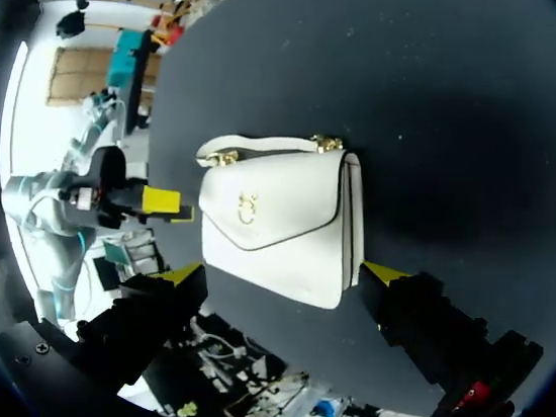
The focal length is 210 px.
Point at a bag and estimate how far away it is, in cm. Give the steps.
Position in the image: (276, 223)
Opposite edges: (278, 154), (286, 297)
Size in pixels = sqrt((286 - 278)**2 + (297 - 154)**2) = 143 px
Actual size ~ 13.5 cm
Distance from the camera = focal length * actual size / size in pixels = 210 * 13.5 / 143 = 19.8 cm
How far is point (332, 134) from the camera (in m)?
0.206
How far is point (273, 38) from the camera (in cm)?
24.5
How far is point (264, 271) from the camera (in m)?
0.198
